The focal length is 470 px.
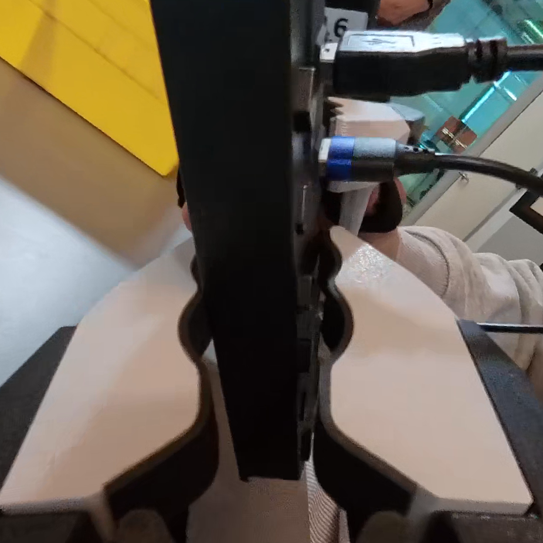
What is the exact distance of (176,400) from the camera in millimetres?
77

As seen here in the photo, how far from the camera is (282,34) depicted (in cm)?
7.0

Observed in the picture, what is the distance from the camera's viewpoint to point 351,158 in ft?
0.37

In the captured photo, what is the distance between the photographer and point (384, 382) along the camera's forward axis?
0.265 ft

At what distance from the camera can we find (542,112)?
3495 millimetres

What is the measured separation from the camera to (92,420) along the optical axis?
0.07 meters

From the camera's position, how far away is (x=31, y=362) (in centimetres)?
8.5

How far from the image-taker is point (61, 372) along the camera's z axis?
0.08m

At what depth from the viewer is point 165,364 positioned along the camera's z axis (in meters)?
0.08
